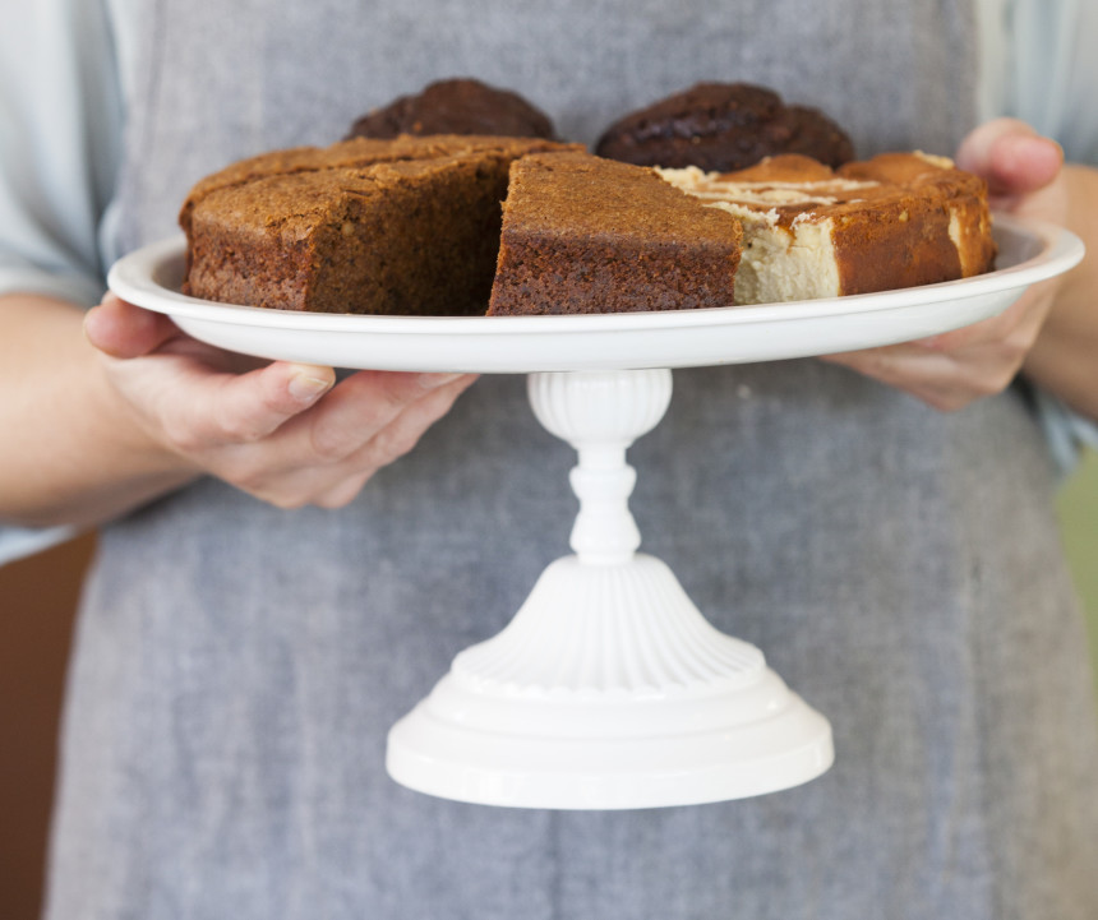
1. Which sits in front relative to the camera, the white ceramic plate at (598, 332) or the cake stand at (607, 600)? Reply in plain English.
Pretty sure it's the white ceramic plate.
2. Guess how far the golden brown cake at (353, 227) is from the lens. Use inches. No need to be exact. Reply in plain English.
Somewhere near 23 in.
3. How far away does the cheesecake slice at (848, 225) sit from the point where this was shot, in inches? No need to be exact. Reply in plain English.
22 in from the camera.
